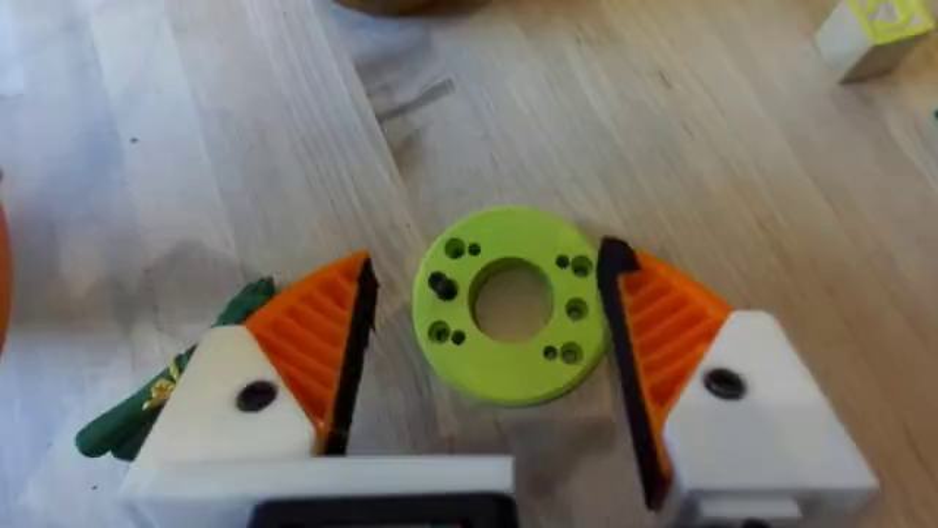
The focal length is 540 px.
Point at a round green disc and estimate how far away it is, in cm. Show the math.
Location: (509, 373)
Endpoints: (494, 208), (519, 405)
Apparent span = sqrt((519 - 494)^2 + (405 - 208)^2) = 199 px
True span ≈ 9.2 cm
Distance from the camera = focal length * true span / apparent span = 540 * 9.2 / 199 = 25.0 cm
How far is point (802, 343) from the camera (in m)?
0.251
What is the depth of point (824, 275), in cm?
26.1
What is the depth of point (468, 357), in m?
0.238
